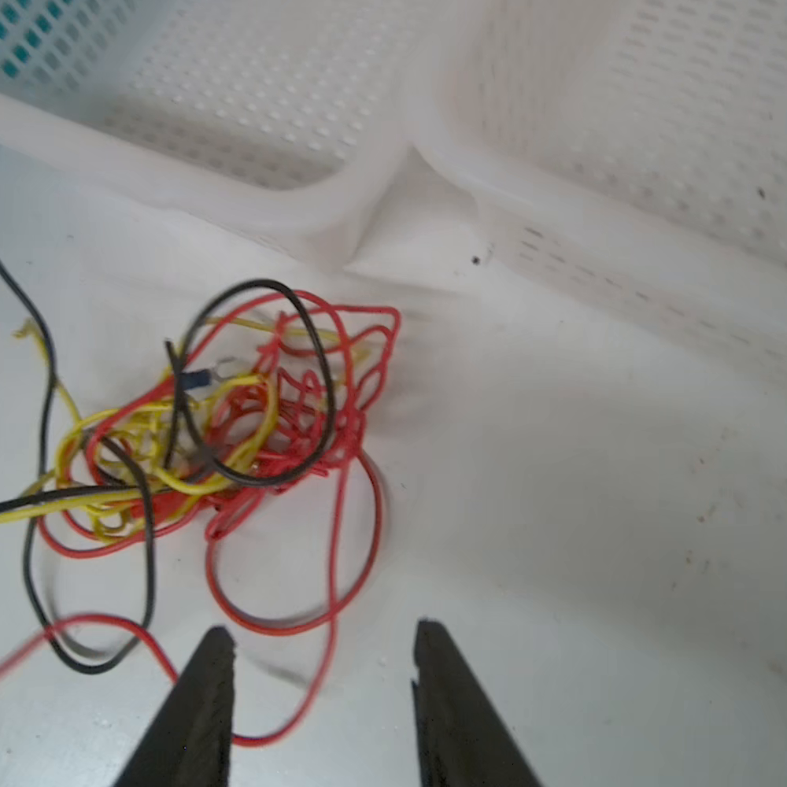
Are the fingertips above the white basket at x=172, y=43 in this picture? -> No.
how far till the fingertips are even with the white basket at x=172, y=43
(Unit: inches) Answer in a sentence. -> Counting only the direction the gripper points, the white basket at x=172, y=43 is ahead of the jaw tips by 12 in.
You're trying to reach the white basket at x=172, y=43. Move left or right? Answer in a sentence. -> The white basket at x=172, y=43 lies to the gripper's left.
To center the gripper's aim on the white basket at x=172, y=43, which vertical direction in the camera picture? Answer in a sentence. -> In my own camera frame, to point at the white basket at x=172, y=43 I have to go up.
